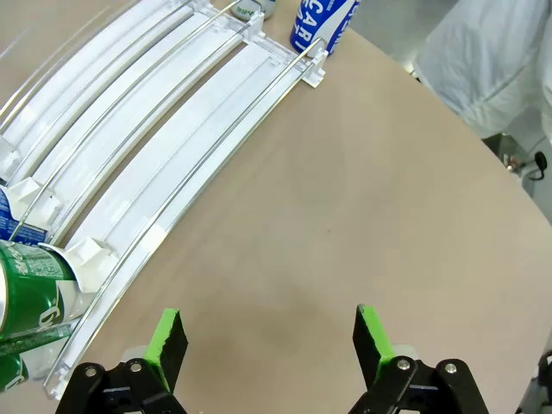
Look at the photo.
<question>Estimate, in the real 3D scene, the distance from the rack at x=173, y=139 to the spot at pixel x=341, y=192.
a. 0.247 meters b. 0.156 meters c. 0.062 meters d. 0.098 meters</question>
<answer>b</answer>
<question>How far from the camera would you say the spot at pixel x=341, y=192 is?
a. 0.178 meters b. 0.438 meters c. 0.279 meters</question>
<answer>c</answer>
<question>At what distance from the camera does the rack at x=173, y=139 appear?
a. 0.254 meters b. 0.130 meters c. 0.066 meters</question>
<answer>a</answer>
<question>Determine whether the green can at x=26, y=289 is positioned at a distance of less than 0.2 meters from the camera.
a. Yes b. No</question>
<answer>a</answer>
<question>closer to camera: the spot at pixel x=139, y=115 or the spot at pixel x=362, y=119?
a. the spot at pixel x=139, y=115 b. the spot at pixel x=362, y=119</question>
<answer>a</answer>
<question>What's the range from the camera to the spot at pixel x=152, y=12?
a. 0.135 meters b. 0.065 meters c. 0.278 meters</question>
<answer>c</answer>
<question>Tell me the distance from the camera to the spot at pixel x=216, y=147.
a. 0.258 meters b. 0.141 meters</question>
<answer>a</answer>
